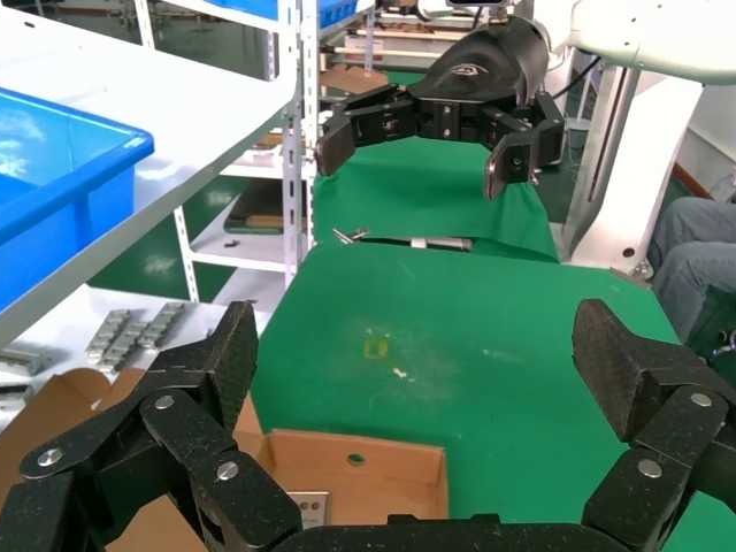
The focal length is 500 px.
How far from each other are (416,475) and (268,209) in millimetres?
1608

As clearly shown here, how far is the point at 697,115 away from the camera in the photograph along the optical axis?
3.348m

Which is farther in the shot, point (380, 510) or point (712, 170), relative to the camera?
point (712, 170)

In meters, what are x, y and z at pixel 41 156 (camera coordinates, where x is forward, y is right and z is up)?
(0.396, -0.255, 0.093)

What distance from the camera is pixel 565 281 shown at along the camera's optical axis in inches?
32.97

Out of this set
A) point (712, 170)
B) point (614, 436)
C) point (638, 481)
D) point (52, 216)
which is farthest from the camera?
point (712, 170)

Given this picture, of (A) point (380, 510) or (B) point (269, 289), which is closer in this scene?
(A) point (380, 510)

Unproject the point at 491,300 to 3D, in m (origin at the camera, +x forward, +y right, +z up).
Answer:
(0.780, 0.194, -0.039)

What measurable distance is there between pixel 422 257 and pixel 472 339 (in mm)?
214

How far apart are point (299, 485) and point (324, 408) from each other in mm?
106

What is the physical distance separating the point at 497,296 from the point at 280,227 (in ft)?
4.007

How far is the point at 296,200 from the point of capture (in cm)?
80.1

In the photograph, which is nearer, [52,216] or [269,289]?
[52,216]

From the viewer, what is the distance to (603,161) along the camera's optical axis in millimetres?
1757

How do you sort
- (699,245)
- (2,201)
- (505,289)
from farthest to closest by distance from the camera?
(699,245)
(505,289)
(2,201)

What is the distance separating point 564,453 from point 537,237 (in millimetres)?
776

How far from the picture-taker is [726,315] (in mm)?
2059

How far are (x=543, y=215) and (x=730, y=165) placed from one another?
7.978ft

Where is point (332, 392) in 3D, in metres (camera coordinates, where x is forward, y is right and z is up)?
(0.613, -0.043, -0.143)

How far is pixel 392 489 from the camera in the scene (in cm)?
50.4

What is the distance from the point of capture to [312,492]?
1.610 ft

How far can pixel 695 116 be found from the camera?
11.056ft

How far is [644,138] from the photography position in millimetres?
1686
